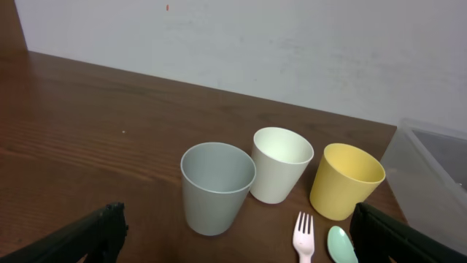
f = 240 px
From the camera's view, does the cup sit to the right or to the left of the container @ x=424, y=161? Left.
If the gripper were moved 8.9 inches forward, would its fingertips stop short of the cup? (yes/no) No.
